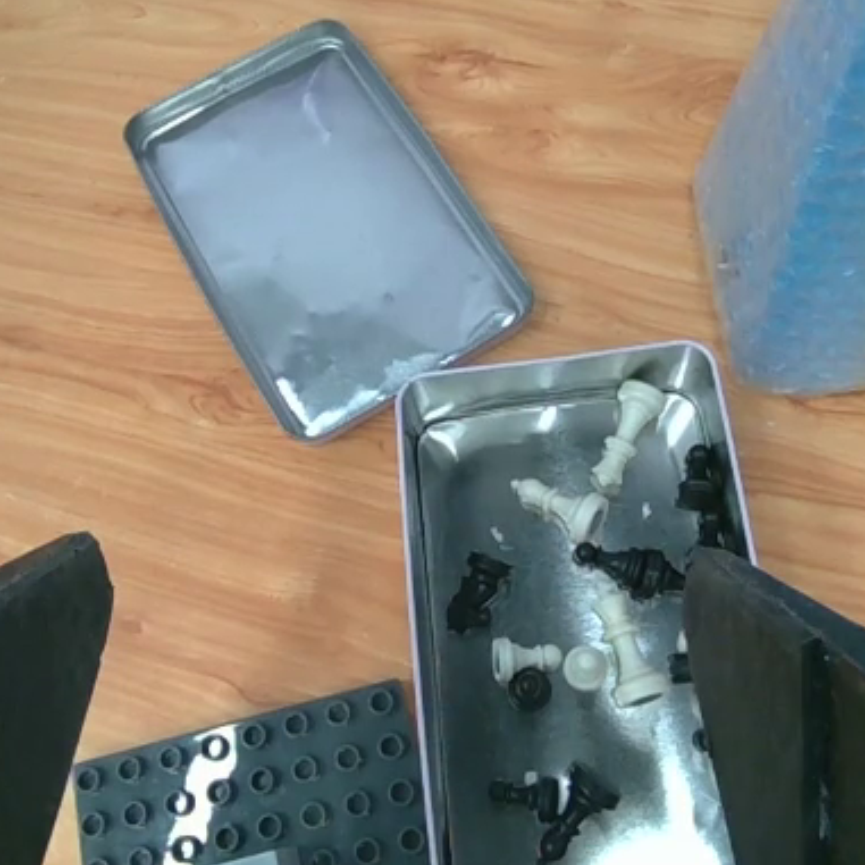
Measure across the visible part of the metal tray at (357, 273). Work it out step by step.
Real size ≈ 12.2 cm
Edge pixels: (205, 292), (438, 156)
Size in pixels = √((438 - 205)² + (292 - 156)²) = 270 px
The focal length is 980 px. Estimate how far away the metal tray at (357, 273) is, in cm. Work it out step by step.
Depth = focal length × real size / size in pixels = 980 × 12.2 / 270 = 44.3 cm
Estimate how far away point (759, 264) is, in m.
0.340
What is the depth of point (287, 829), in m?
0.349
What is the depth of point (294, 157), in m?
0.453
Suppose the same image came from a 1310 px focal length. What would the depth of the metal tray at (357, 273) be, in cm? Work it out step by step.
Depth = focal length × real size / size in pixels = 1310 × 12.2 / 270 = 59.2 cm
